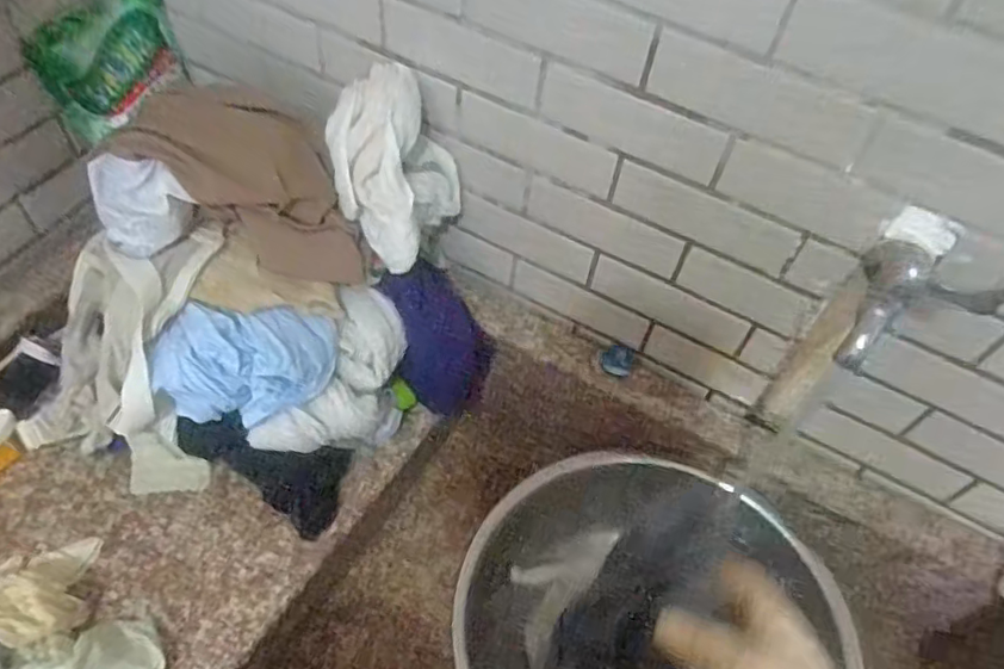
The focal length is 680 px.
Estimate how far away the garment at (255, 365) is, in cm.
59.0
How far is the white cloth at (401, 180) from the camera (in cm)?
59.7
